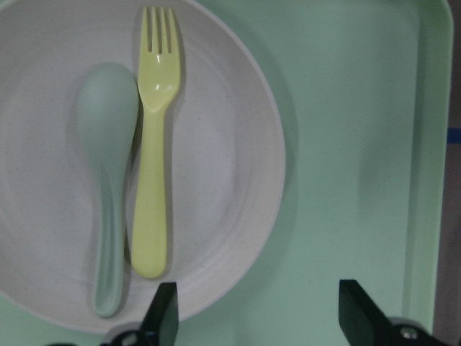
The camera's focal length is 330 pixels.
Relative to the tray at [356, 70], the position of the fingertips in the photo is lower.
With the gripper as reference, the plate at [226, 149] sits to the left.
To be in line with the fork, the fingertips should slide 2.2 in to the left.
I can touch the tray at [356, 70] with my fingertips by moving 2.6 in to the right, 4.6 in up and 2.5 in forward.
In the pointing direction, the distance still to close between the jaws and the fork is 1.9 in.
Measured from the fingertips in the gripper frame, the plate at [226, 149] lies 0.6 in to the left, 2.7 in up and 2.3 in forward.
